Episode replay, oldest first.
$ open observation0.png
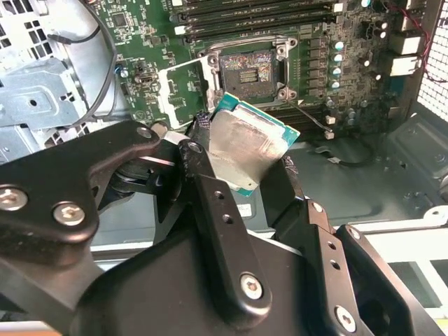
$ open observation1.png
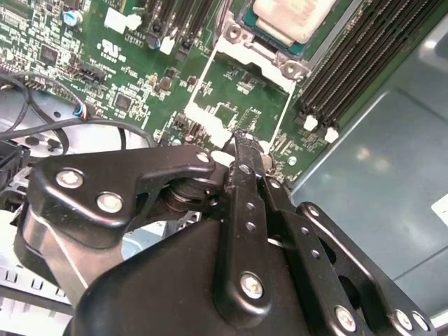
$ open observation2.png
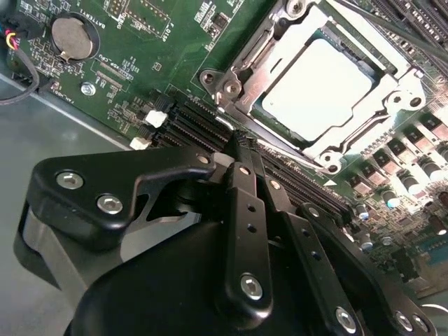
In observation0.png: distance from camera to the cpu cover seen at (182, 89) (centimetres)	31.2
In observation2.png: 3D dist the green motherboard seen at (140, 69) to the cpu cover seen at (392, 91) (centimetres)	12.9
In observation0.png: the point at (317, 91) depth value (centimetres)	30.3
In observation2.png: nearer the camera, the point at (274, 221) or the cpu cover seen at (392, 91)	point at (274, 221)
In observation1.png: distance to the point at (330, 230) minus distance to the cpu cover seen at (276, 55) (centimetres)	-8.0
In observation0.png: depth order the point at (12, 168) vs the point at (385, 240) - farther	point at (385, 240)
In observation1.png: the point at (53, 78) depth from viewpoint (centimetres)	20.5
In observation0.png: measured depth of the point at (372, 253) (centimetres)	10.3
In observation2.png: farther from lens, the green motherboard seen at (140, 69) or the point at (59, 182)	green motherboard seen at (140, 69)
